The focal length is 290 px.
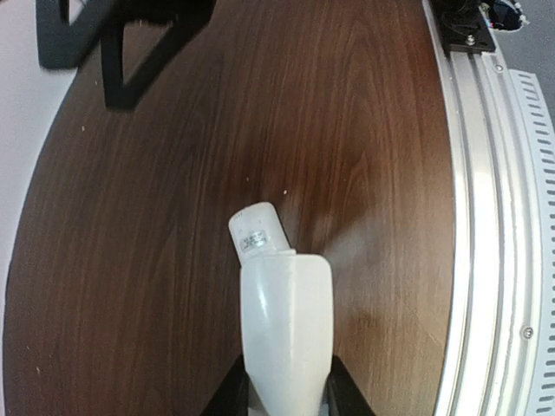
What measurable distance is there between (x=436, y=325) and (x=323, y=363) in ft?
0.586

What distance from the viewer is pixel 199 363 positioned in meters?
0.248

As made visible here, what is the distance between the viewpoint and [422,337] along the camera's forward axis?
205 millimetres

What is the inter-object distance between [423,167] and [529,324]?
0.172m

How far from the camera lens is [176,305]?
0.888ft

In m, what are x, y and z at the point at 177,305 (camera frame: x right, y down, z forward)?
(-0.108, 0.089, 0.270)

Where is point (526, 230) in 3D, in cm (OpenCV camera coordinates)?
(21.5, 1.2, 19.8)

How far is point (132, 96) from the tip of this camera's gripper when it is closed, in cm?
13.9

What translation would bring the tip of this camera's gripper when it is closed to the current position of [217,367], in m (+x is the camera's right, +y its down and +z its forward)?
(-0.064, 0.087, 0.150)

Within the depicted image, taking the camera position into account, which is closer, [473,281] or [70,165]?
[473,281]

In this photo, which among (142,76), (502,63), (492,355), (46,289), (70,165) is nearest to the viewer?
(142,76)

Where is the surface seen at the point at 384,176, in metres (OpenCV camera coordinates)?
(0.090, -0.037, 0.250)

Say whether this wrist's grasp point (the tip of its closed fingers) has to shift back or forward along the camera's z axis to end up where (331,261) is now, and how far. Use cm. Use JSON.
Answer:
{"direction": "forward", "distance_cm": 15.0}

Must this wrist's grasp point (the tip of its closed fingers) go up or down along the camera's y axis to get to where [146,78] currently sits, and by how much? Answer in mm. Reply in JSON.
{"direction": "up", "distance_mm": 122}

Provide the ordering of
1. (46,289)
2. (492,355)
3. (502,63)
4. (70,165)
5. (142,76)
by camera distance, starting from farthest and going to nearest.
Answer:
(70,165) > (46,289) > (502,63) > (492,355) > (142,76)

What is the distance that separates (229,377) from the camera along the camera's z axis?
0.075m

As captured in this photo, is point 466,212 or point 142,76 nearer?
point 142,76

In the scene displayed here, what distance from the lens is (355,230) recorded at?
0.802 feet

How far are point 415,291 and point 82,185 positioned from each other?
45.0cm

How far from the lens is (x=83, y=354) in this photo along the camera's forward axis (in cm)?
28.9

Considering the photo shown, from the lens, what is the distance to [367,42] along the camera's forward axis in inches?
11.77

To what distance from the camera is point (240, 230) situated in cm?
25.0

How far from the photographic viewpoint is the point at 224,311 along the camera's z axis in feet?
0.841

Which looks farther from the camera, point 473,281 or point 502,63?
point 502,63

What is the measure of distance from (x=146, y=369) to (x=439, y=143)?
14.76 inches

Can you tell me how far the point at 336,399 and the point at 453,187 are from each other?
0.227 metres
